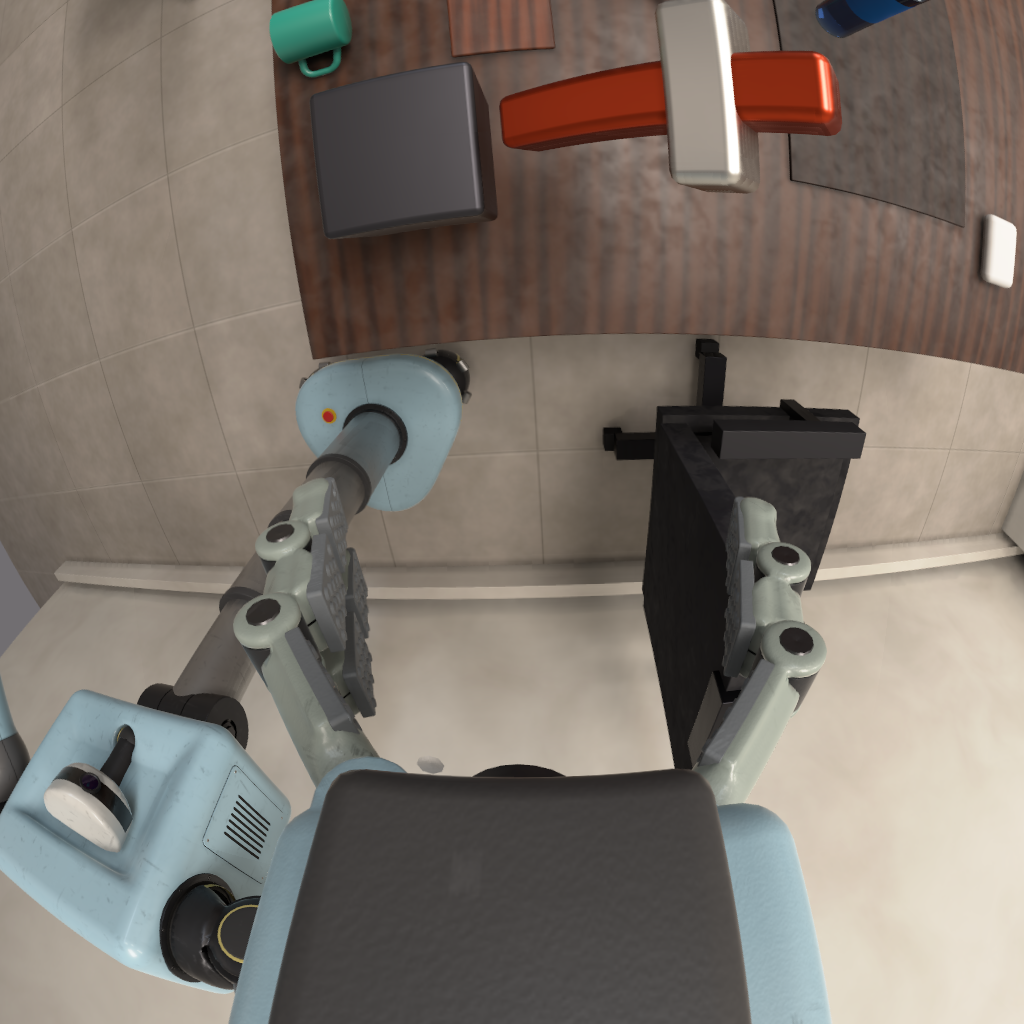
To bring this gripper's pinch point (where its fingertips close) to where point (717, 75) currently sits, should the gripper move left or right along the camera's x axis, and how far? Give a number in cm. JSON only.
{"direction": "right", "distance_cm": 11.4}

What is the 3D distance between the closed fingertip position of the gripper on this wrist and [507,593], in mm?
1678

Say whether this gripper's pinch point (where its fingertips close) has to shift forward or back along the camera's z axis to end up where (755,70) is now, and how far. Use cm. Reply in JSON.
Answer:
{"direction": "forward", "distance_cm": 2.7}

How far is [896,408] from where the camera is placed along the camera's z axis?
141.3cm

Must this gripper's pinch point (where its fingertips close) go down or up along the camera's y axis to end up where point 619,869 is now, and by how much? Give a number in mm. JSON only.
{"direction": "down", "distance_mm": 19}

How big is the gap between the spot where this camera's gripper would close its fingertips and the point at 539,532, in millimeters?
1657

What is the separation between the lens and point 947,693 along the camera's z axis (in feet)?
3.823

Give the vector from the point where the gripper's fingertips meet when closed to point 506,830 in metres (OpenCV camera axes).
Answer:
(-0.009, 0.017, -0.116)

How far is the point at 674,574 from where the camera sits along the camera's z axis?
0.902 metres

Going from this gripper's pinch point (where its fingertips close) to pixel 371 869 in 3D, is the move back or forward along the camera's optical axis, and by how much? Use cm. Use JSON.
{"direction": "back", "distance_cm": 11.9}

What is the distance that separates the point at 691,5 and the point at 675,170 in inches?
4.78

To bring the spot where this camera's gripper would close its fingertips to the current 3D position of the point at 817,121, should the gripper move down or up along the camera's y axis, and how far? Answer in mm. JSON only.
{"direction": "up", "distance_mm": 227}

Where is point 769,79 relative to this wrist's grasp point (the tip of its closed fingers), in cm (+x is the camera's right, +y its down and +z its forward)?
(14.0, -25.4, 2.5)

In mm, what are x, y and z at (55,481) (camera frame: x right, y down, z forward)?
(-2493, -167, 1812)

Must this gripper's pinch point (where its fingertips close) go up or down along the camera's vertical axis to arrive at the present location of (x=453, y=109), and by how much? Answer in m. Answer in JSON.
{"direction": "up", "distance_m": 0.364}

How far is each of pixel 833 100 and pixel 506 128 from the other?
0.247 meters

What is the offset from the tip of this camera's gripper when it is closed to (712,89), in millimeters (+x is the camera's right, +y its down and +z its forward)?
(111, -257, 48)

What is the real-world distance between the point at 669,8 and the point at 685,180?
127mm

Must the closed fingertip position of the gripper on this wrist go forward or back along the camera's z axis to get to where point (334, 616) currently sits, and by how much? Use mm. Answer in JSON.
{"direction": "back", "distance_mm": 46}

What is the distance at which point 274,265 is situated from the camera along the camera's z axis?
1302mm
